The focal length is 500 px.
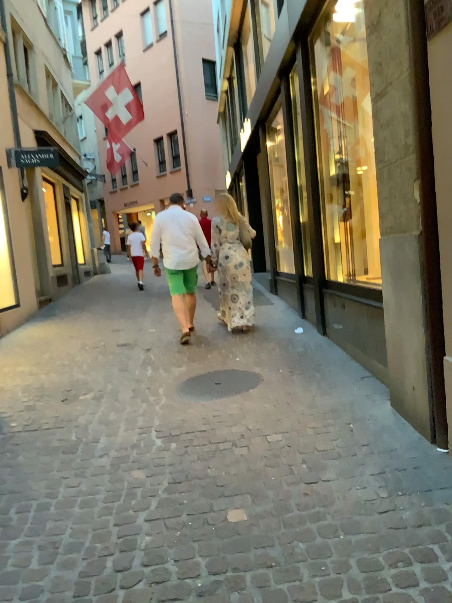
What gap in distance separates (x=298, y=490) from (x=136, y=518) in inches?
30.6

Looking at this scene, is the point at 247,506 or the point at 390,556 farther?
the point at 247,506

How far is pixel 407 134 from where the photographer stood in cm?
266

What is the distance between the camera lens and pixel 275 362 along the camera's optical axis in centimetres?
455

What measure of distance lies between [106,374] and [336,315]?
230 centimetres

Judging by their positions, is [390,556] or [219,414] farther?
[219,414]

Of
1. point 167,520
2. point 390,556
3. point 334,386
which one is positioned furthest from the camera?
point 334,386

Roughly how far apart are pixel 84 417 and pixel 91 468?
85cm

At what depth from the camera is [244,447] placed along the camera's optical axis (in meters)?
2.94

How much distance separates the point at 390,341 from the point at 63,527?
200 cm

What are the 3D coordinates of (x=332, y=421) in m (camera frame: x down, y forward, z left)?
(0.79, 3.14, -0.67)

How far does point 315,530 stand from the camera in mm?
2098

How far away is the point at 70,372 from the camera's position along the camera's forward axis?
4.85 metres

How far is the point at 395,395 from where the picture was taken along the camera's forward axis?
3096 millimetres

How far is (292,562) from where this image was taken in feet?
6.33

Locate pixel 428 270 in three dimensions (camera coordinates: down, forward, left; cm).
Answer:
(-12, 258, -104)

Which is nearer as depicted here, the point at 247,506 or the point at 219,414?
the point at 247,506

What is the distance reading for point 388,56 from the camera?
2.81 meters

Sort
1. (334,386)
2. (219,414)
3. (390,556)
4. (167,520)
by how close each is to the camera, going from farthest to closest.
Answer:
1. (334,386)
2. (219,414)
3. (167,520)
4. (390,556)

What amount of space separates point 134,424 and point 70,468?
2.14 feet

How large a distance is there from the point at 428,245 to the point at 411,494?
1.21 m

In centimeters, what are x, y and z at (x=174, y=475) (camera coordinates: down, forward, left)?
(97, 270, 27)

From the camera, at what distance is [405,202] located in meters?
2.72
